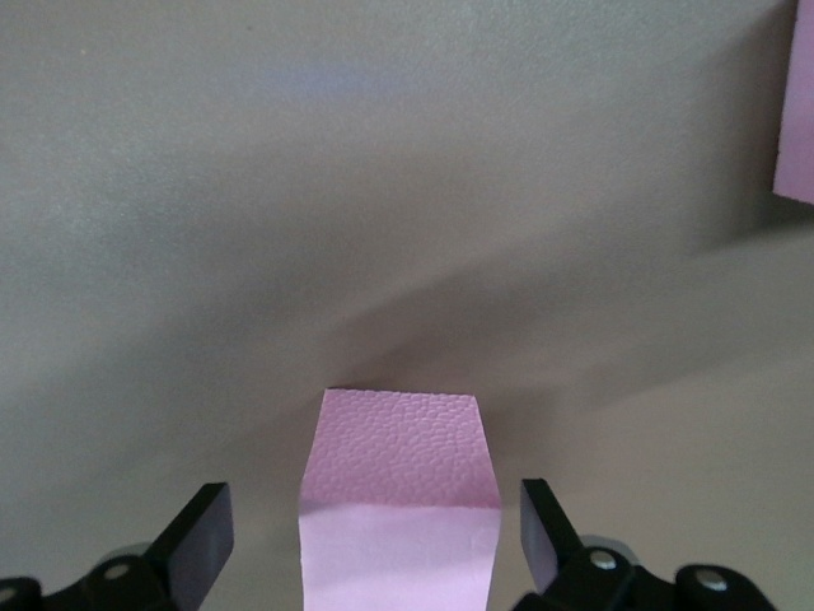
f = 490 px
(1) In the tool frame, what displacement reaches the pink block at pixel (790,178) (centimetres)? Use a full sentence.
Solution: You'd move 13.5 cm to the right, 10.2 cm up and 0.5 cm forward.
